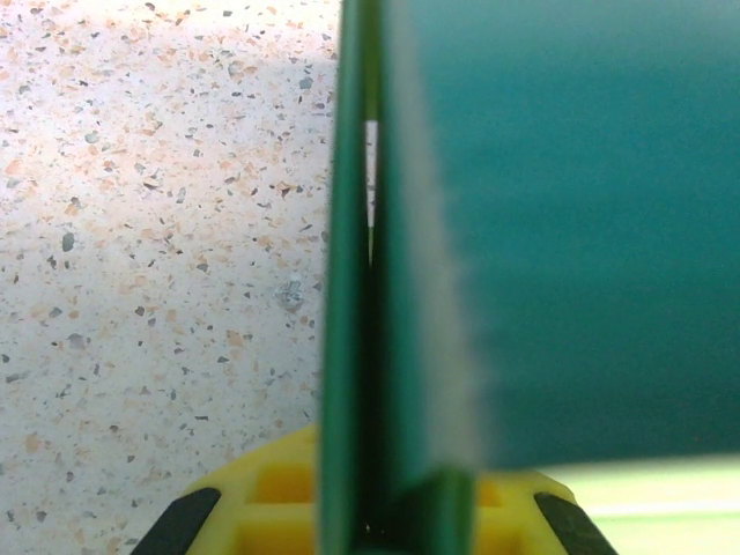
the surface at <254, 333> to the surface at <143, 331> dist - 2.9 cm
the surface at <729, 374> to the surface at <86, 404> dist - 16.8 cm
the surface at <280, 348> to the surface at <683, 232> dist - 12.5 cm
the surface at <143, 331> observed depth - 11.9 cm
closer to viewer the surface at <683, 232> vs the surface at <86, 404> - The surface at <86, 404>
camera-to-surface at <115, 228> distance - 12.6 cm
